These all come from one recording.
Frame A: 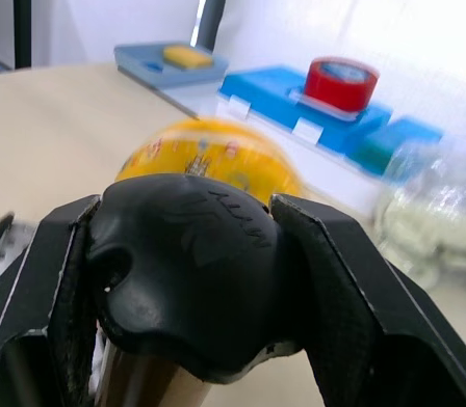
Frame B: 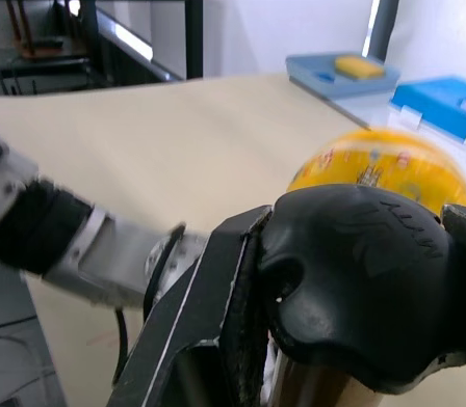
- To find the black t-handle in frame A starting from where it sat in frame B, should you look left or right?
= left
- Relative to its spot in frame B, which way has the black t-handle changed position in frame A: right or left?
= left
